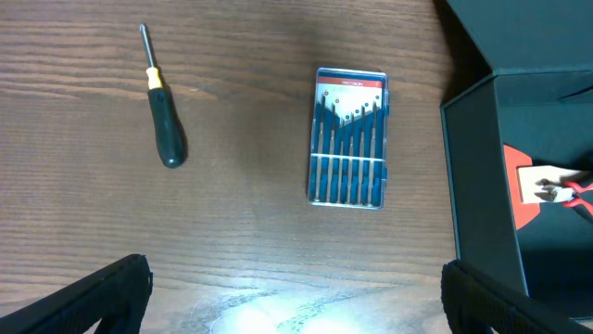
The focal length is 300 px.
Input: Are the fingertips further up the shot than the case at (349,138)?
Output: no
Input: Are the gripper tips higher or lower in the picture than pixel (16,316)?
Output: higher
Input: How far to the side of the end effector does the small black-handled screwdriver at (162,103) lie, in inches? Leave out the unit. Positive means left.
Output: 5.0
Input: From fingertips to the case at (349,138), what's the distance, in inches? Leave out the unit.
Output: 8.2
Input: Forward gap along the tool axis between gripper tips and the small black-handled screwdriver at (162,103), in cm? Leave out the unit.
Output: 20.4
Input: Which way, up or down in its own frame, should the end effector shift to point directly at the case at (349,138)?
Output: down
